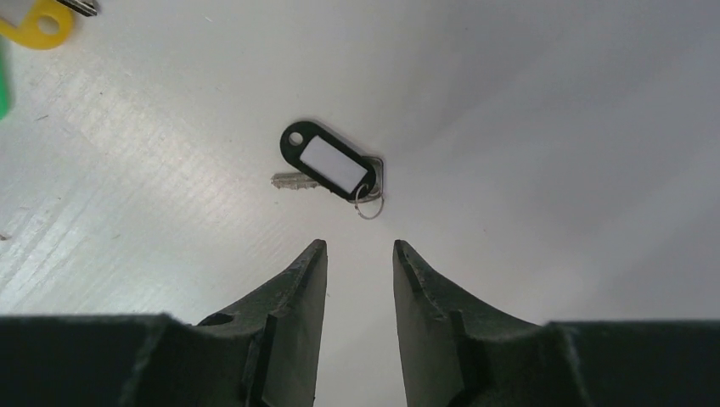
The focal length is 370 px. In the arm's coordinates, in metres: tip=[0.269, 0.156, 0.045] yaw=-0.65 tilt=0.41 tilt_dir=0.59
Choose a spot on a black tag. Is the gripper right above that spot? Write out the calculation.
Black tag: at (329, 166)
Spot straight below the gripper: (348, 203)
Gap right in the image ≈ -0.008 m
Gap up in the image ≈ 0.020 m
Image right, in the arm's axes = (cos(yaw), sin(yaw)) = (cos(-0.65), sin(-0.65)) = (0.796, -0.605)
Image up, in the arm's axes = (-sin(yaw), cos(yaw)) = (0.605, 0.796)
Move = gap right · image right + gap up · image up = -0.008 · (0.796, -0.605) + 0.020 · (0.605, 0.796) = (0.006, 0.021) m
Goal = tip + move = (0.269, 0.156) + (0.006, 0.021) = (0.275, 0.177) m
Distance to move = √(0.006² + 0.021²) = 0.022 m
Lined up (within 0.02 m)? 0.022 ≥ 0.02, so no
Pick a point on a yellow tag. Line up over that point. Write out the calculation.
Yellow tag: at (34, 20)
Spot straight below the gripper: (348, 203)
Gap right in the image ≈ -0.108 m
Gap up in the image ≈ 0.083 m
Image right, in the arm's axes = (cos(yaw), sin(yaw)) = (cos(-0.65), sin(-0.65)) = (0.796, -0.605)
Image up, in the arm's axes = (-sin(yaw), cos(yaw)) = (0.605, 0.796)
Move = gap right · image right + gap up · image up = -0.108 · (0.796, -0.605) + 0.083 · (0.605, 0.796) = (-0.036, 0.131) m
Goal = tip + move = (0.269, 0.156) + (-0.036, 0.131) = (0.233, 0.287) m
Distance to move = √((-0.036)² + 0.131²) = 0.136 m
Lined up before the move (within 0.02 m)? 0.136 ≥ 0.02, so no
